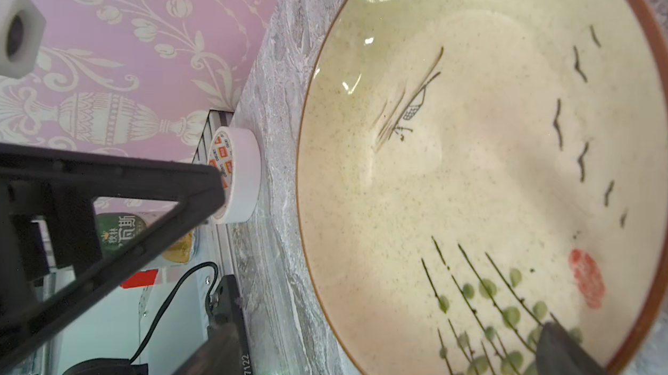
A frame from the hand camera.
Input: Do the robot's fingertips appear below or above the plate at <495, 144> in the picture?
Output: below
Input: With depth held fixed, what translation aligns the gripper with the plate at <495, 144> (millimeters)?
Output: 43 mm to the right, then 24 mm up
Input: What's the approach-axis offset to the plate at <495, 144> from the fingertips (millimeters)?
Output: 64 mm
